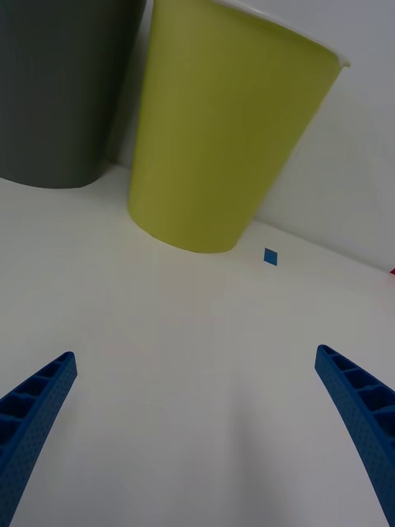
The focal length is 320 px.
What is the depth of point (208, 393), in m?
0.23
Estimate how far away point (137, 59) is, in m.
0.42
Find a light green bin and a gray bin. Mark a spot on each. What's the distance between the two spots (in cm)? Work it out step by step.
Light green bin: pixel (223, 132), depth ≈ 29.9 cm
Gray bin: pixel (58, 91), depth ≈ 32.3 cm
Offset in the image plane ≈ 17.3 cm
Depth offset = 32.3 - 29.9 = 2.4 cm
Distance = √(offset in the image plane² + depth offset²) = √(17.3² + 2.4²) = 17.5 cm
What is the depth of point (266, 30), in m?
0.24
